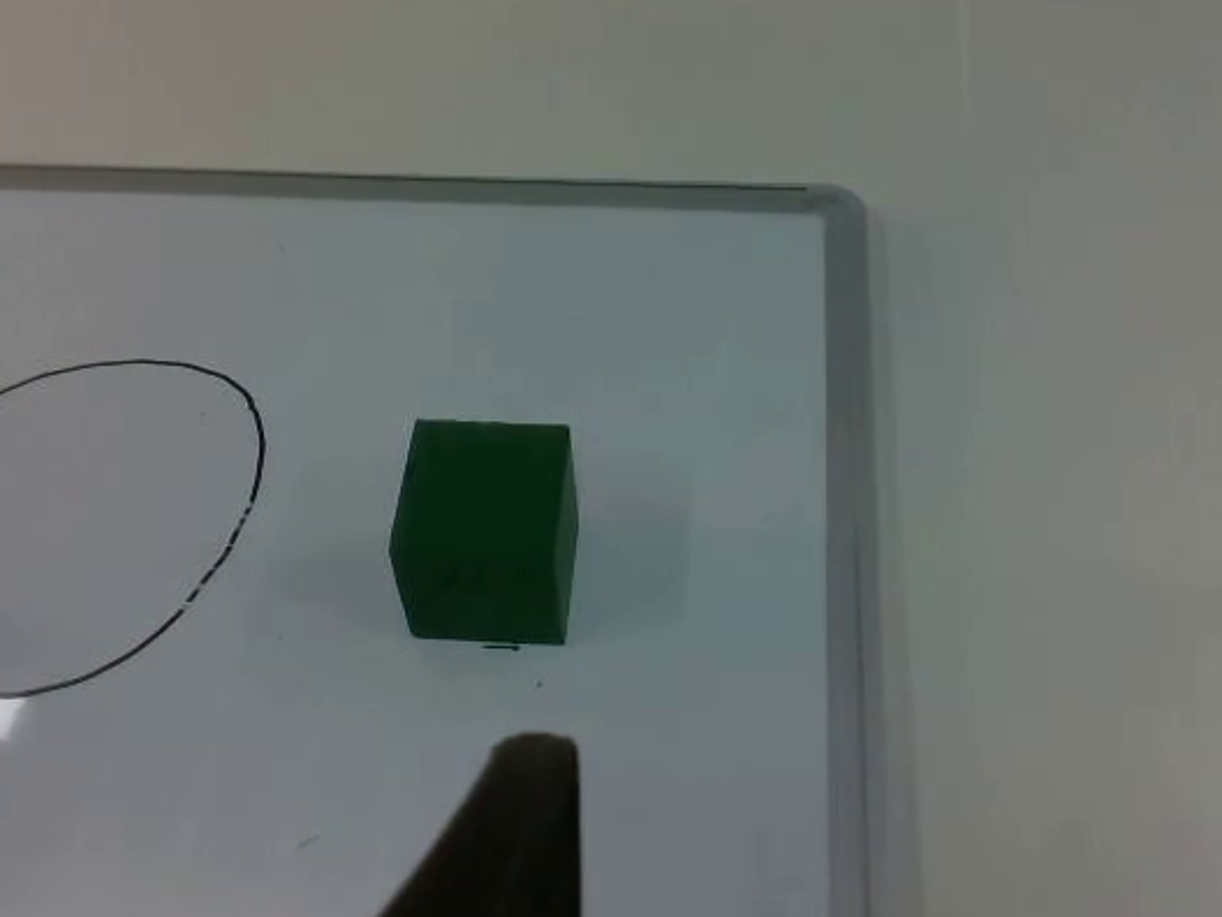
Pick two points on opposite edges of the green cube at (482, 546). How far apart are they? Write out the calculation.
True size ≈ 6.6 cm
Opposite edges: (477, 641), (490, 426)
Apparent size = √((490 − 477)² + (641 − 426)²) = 215 px
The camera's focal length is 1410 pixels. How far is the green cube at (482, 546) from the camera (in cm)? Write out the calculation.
Distance from the camera = focal length × true size / apparent size = 1410 × 6.6 / 215 = 43.3 cm
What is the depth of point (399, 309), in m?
0.534
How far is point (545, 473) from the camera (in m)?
0.410
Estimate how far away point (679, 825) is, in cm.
39.2
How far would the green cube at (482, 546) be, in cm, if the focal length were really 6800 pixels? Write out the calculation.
Distance from the camera = focal length × true size / apparent size = 6800 × 6.6 / 215 = 208.7 cm
